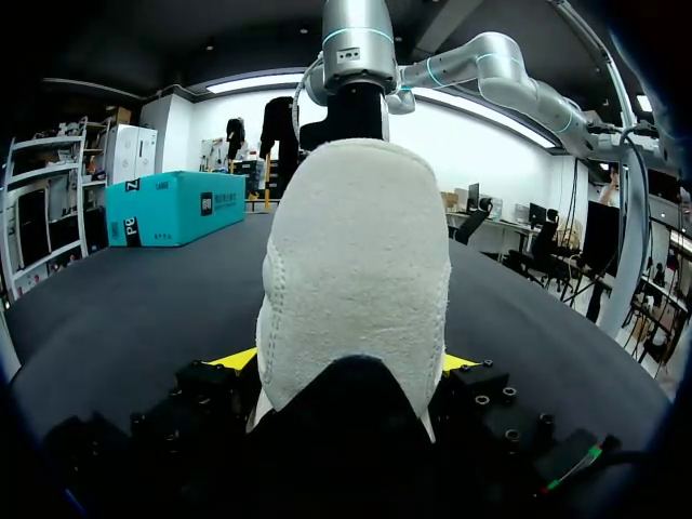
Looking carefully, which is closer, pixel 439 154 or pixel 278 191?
pixel 278 191

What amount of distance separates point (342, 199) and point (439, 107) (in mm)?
3971

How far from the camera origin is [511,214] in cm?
331.4

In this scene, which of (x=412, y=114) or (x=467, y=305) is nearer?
(x=467, y=305)

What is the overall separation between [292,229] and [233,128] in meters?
2.877

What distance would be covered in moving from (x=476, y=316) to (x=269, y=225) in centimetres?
59.7

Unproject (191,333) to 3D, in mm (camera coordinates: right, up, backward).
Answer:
(-125, -56, -152)

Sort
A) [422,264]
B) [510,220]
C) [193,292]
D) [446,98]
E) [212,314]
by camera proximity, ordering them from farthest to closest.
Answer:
[510,220], [446,98], [193,292], [212,314], [422,264]

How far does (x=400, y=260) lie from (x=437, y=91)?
350.8 cm

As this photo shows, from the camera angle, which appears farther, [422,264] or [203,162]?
[203,162]

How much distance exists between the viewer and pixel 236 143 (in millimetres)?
2129

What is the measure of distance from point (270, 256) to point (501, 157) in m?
4.471

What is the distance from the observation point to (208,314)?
0.184m

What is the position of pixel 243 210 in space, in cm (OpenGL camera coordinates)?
(-34.7, 19.0, -72.6)

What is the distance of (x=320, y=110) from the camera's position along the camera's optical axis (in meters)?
2.728

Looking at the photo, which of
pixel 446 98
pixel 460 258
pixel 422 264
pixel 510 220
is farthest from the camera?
pixel 510 220

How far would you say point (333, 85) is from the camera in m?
0.215

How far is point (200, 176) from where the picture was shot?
420 mm

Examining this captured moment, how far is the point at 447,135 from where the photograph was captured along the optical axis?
2.903 m

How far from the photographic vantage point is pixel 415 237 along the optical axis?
2.46 inches

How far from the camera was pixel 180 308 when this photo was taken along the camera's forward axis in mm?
182

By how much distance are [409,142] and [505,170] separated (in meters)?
1.922

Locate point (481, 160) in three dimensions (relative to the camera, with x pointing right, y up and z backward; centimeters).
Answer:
(230.6, 174.5, -302.0)
